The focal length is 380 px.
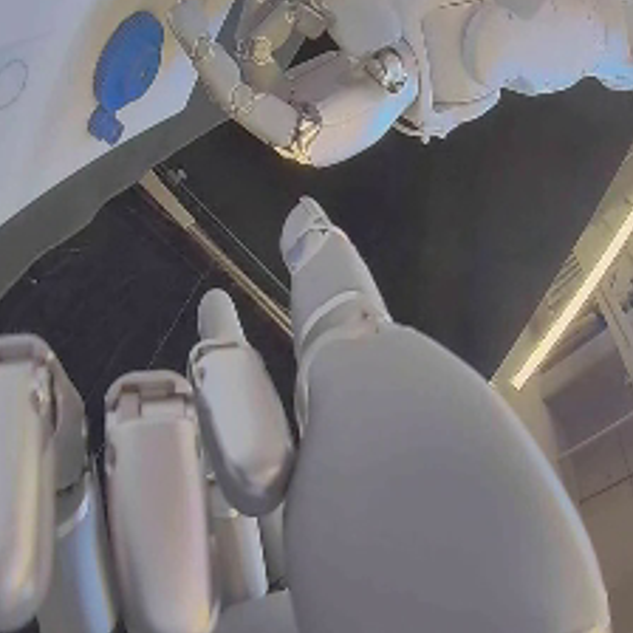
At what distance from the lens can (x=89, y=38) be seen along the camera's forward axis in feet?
0.626

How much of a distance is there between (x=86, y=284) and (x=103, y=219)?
121mm

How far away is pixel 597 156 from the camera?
45.61 inches

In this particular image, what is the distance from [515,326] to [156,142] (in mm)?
1371

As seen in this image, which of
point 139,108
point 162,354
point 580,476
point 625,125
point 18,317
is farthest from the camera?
point 580,476

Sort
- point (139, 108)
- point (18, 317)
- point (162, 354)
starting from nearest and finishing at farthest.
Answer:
1. point (139, 108)
2. point (18, 317)
3. point (162, 354)

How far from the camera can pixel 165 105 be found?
1.213 feet

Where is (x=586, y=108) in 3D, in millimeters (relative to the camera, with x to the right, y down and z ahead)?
(943, -615, 1086)

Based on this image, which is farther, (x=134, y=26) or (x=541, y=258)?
(x=541, y=258)

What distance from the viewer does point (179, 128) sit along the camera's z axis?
1.496 ft

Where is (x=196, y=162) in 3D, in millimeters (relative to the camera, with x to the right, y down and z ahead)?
(-344, -358, 1044)

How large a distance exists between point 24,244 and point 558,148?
1456 millimetres

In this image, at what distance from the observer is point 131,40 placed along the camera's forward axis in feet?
0.717

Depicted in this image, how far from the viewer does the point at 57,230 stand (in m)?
0.306

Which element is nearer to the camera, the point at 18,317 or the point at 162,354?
the point at 18,317

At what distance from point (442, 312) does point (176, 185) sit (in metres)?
0.949

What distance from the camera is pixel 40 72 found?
0.169m

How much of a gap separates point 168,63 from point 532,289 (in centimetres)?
140.8

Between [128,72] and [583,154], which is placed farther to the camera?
[583,154]

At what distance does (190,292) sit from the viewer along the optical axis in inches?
36.53

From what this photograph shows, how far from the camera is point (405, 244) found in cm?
124.0

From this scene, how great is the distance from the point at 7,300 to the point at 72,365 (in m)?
0.164

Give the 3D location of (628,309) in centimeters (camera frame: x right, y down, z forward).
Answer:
(236.7, -9.6, 232.0)
